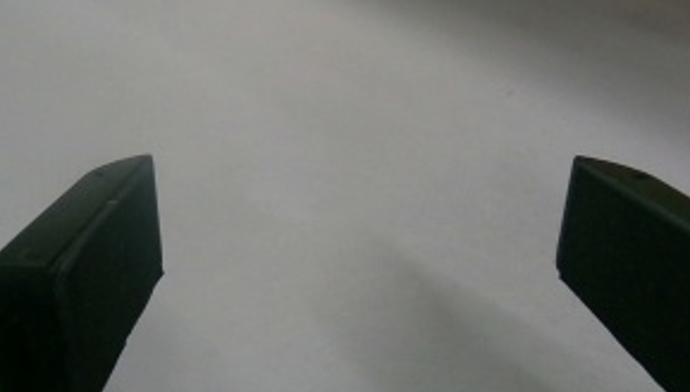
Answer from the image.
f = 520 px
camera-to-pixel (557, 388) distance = 12.9 cm
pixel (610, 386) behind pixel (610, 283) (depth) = 5.3 cm
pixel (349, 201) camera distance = 15.3 cm
